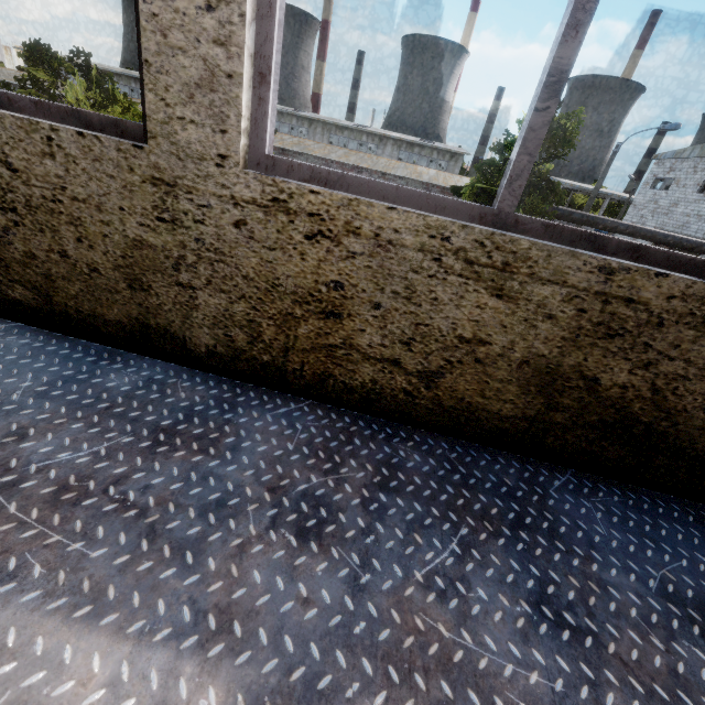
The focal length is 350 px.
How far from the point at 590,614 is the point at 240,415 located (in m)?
1.38

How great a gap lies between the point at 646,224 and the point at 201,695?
146 feet

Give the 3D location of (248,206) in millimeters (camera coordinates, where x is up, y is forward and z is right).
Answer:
(545, 1315, -388)

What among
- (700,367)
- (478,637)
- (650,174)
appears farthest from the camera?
(650,174)

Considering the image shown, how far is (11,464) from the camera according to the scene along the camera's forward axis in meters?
1.10

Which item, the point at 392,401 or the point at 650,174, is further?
the point at 650,174

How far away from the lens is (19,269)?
1.59m

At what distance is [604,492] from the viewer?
1547 mm

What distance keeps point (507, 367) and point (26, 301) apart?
87.1 inches

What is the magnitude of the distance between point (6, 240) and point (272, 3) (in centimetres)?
146

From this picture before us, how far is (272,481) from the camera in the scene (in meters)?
1.24

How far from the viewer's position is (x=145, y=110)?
1.22 metres

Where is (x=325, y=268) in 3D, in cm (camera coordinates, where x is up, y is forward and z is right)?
(33, 138, -11)

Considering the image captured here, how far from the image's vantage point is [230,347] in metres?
1.62

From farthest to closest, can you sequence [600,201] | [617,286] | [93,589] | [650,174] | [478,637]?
[600,201] > [650,174] > [617,286] > [478,637] > [93,589]

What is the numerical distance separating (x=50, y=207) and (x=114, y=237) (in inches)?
10.8

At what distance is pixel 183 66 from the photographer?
1.14 metres

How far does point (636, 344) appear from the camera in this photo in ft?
4.37

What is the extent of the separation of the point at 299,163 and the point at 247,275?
1.54 ft

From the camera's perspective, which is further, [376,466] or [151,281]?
[151,281]

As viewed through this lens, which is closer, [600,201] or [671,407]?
[671,407]

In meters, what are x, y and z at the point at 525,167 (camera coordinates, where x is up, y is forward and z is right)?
(0.62, 1.19, 0.58)

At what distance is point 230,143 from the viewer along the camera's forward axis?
4.02 feet
